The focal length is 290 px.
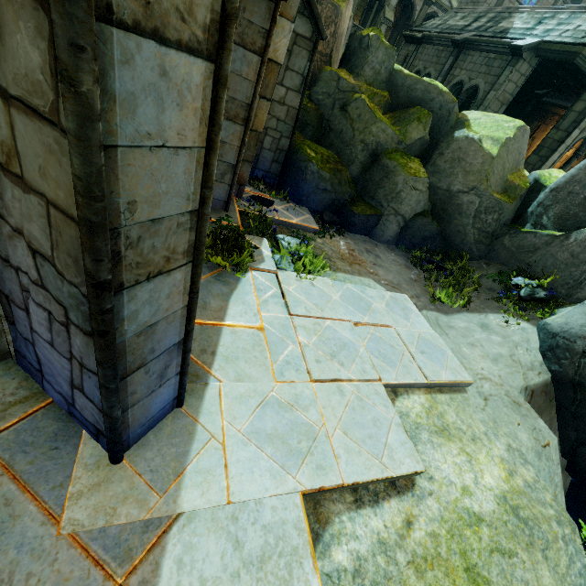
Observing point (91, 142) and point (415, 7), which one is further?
point (415, 7)

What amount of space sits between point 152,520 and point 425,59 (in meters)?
22.4

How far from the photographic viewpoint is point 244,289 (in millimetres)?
4555

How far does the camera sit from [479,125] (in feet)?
29.1

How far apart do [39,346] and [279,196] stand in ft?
21.9

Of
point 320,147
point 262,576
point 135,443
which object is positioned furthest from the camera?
point 320,147

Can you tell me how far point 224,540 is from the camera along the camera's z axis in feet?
7.33

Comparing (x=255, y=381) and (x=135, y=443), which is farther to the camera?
(x=255, y=381)

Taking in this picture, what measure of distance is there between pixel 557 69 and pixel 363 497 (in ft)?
83.8

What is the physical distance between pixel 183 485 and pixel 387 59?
11.1 m

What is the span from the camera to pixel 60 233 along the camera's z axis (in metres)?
1.36

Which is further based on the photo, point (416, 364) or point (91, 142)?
point (416, 364)

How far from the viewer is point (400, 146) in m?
8.42

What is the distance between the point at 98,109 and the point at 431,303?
290 inches

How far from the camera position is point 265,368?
11.8 ft

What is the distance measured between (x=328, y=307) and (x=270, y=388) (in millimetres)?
2065

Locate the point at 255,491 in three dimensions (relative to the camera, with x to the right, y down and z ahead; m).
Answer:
(-0.32, 1.73, 2.56)

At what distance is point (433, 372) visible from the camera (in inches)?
193

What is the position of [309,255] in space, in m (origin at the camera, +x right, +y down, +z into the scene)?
(0.34, -0.81, 6.21)

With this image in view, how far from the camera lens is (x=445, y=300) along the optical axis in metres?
7.05

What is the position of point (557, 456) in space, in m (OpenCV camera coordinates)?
(4.40, 2.72, 4.88)

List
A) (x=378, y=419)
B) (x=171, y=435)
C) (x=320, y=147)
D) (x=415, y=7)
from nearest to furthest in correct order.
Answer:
(x=171, y=435), (x=378, y=419), (x=320, y=147), (x=415, y=7)

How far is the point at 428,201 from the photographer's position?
28.2ft
